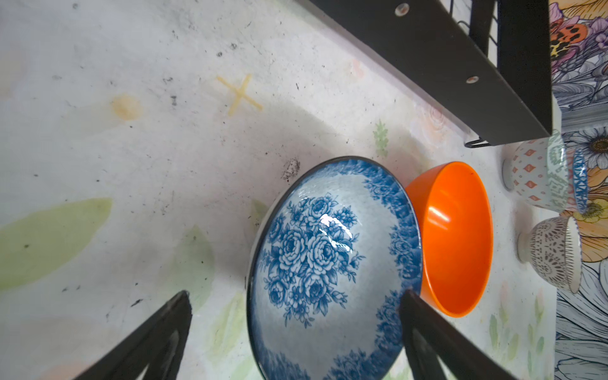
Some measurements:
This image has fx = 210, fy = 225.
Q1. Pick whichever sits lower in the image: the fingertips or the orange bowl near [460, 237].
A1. The fingertips are lower in the image.

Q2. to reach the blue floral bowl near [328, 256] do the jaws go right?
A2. Yes

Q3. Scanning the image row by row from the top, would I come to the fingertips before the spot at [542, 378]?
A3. Yes.

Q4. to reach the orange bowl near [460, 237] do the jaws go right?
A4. Yes

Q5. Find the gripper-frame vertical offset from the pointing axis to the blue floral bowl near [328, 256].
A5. Move 3 centimetres down.

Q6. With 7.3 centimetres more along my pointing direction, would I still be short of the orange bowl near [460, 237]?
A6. Yes

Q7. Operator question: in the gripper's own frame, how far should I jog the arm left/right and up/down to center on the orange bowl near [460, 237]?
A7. It's 16 centimetres right and 5 centimetres down.

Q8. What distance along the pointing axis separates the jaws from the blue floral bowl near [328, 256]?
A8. I'd say 6 centimetres.

